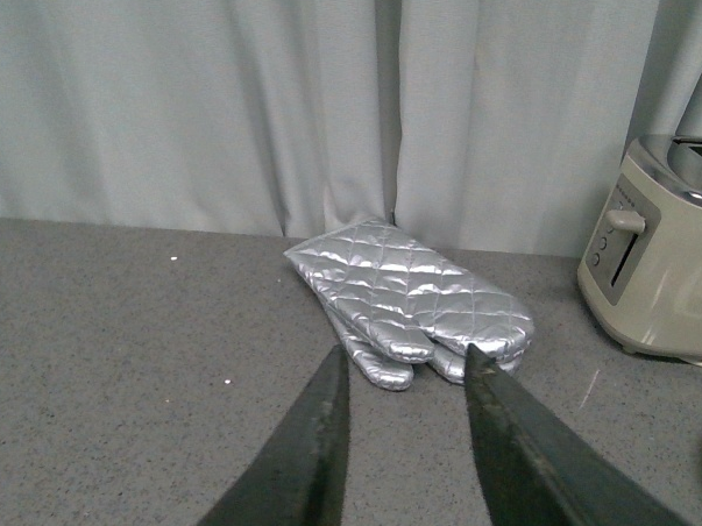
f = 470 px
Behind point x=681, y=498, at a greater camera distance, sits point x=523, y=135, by 19 centimetres.
